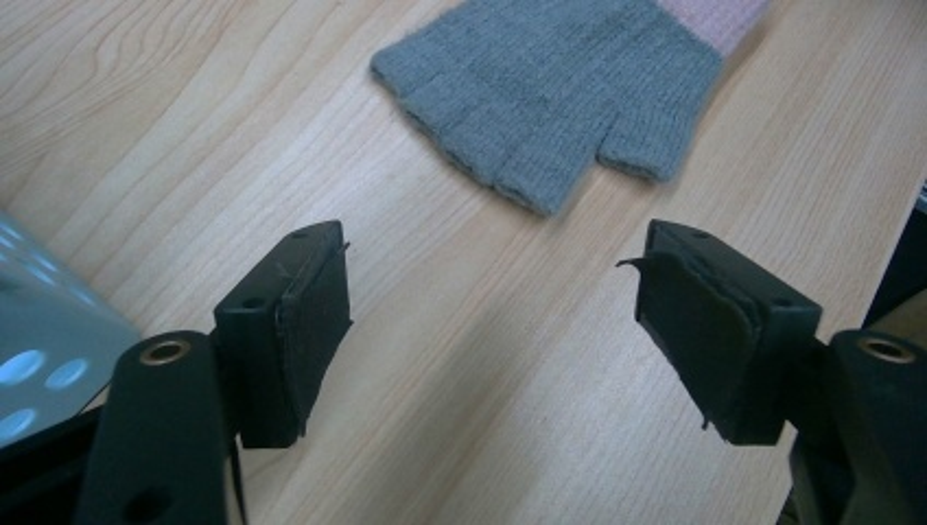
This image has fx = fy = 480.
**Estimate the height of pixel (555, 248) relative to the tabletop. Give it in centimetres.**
0.0cm

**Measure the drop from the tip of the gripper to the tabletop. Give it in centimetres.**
5.3cm

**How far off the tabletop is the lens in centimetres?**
15.1cm

